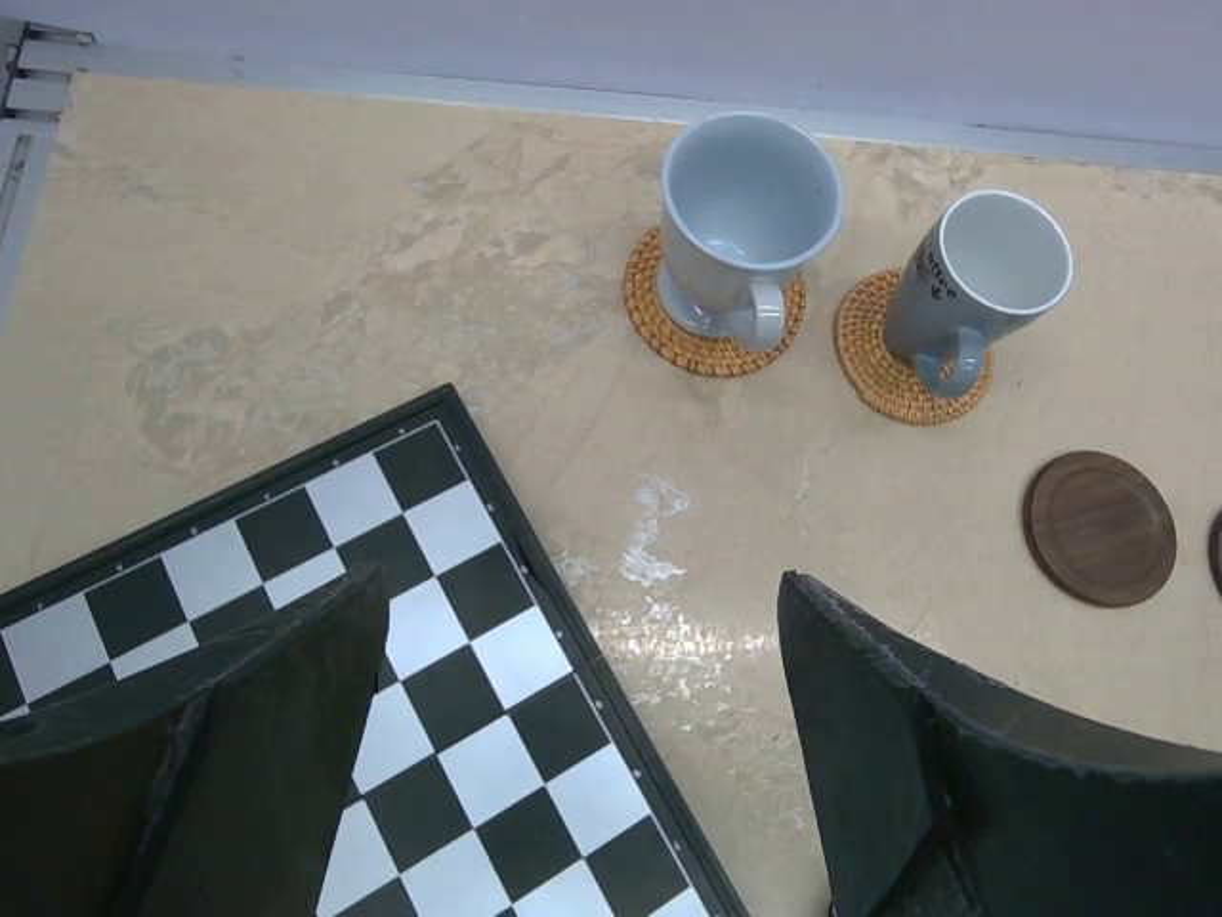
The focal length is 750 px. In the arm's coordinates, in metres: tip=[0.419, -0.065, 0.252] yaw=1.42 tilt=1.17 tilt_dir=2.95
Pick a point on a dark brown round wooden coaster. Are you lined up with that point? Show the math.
Dark brown round wooden coaster: pixel (1096, 520)
Spot straight below the gripper: (561, 663)
Error right in the image ≈ 0.301 m
Error up in the image ≈ 0.079 m
Image right, in the arm's axes = (cos(yaw), sin(yaw)) = (cos(1.42), sin(1.42)) = (0.150, 0.989)
Image up, in the arm's axes = (-sin(yaw), cos(yaw)) = (-0.989, 0.150)
Move = error right × image right + error up × image up = 0.301 × (0.150, 0.989) + 0.079 × (-0.989, 0.150) = (-0.033, 0.310) m
Target = tip + move = (0.419, -0.065) + (-0.033, 0.310) = (0.386, 0.245) m
Distance to move = √((-0.033)² + 0.310²) = 0.312 m
Lined up (within 0.02 m)? 0.312 ≥ 0.02, so no
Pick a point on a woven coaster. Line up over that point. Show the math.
Woven coaster: pixel (697, 354)
Spot straight below the gripper: (561, 663)
Error right in the image ≈ 0.073 m
Error up in the image ≈ 0.170 m
Image right, in the arm's axes = (cos(yaw), sin(yaw)) = (cos(1.42), sin(1.42)) = (0.150, 0.989)
Image up, in the arm's axes = (-sin(yaw), cos(yaw)) = (-0.989, 0.150)
Move = error right × image right + error up × image up = 0.073 × (0.150, 0.989) + 0.170 × (-0.989, 0.150) = (-0.157, 0.098) m
Target = tip + move = (0.419, -0.065) + (-0.157, 0.098) = (0.262, 0.033) m
Distance to move = √((-0.157)² + 0.098²) = 0.185 m
Lined up to begin with (within 0.02 m)? 0.185 ≥ 0.02, so no
